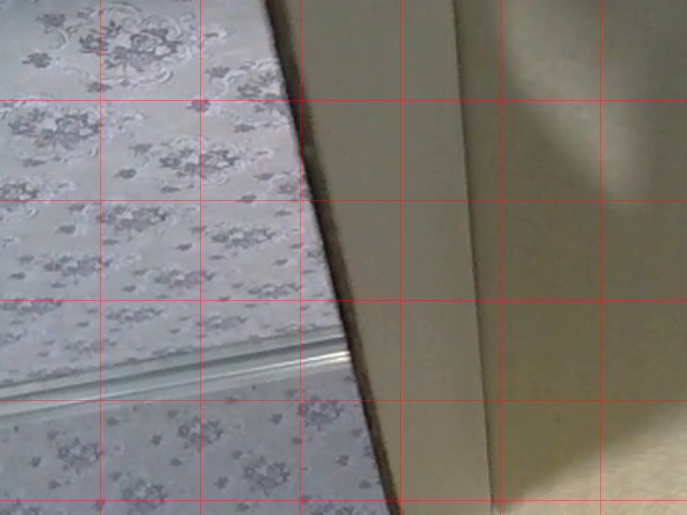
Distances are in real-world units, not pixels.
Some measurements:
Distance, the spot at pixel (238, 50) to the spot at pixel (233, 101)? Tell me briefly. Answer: Roughly 45 millimeters.
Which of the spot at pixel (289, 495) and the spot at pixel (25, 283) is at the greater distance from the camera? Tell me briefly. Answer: The spot at pixel (289, 495) sits farther back.
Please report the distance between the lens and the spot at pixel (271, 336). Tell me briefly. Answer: That's 866 millimeters.
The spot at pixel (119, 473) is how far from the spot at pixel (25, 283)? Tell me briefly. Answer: Close to 285 millimeters.
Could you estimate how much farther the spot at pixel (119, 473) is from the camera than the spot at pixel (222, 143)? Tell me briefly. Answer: Just about 340 millimeters.
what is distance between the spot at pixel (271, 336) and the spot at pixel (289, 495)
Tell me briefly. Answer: Best guess: 169 millimeters.
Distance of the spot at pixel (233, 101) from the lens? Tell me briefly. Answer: It's about 490 millimeters away.
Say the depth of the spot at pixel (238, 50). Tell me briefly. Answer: 450 millimeters, roughly.
